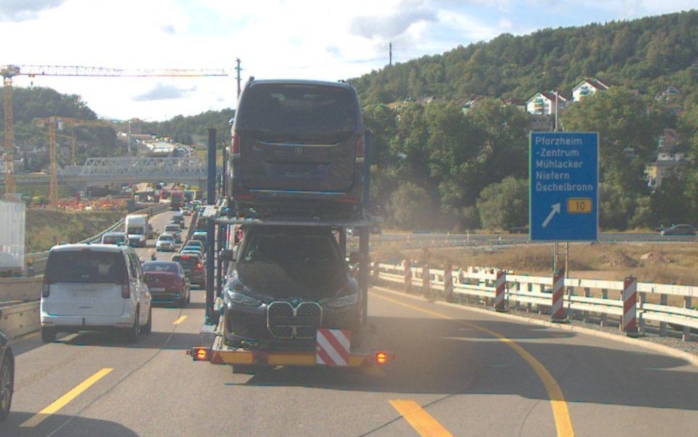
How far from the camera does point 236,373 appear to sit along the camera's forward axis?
51.4ft

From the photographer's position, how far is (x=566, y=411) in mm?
12501

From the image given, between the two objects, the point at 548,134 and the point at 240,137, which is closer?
the point at 240,137

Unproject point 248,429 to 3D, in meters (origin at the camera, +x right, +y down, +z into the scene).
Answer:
(-0.91, 1.82, 10.53)

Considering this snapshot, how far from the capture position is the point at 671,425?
1180 cm

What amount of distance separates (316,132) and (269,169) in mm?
758

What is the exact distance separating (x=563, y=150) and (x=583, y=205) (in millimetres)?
1642

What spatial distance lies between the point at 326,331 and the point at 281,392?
3.64 feet

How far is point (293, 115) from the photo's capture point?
1523cm

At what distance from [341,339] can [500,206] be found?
20.4 metres

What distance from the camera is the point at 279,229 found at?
54.7ft

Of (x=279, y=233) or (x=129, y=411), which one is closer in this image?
(x=129, y=411)

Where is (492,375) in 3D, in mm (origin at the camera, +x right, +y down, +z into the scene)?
(1996, 2092, 16496)

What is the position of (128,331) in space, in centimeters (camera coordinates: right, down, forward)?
(-413, 201, 2167)

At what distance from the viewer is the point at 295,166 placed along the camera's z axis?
1530cm

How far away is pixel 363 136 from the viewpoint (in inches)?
606

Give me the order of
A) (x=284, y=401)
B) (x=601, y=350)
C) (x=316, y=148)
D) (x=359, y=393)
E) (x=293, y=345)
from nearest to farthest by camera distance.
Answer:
1. (x=284, y=401)
2. (x=359, y=393)
3. (x=316, y=148)
4. (x=293, y=345)
5. (x=601, y=350)

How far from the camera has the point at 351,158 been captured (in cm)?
1533

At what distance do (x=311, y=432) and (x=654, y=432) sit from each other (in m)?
3.30

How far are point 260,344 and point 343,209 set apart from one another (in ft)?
8.04

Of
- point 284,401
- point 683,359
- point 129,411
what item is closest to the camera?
point 129,411

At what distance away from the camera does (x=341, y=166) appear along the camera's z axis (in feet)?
50.4

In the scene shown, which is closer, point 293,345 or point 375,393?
point 375,393
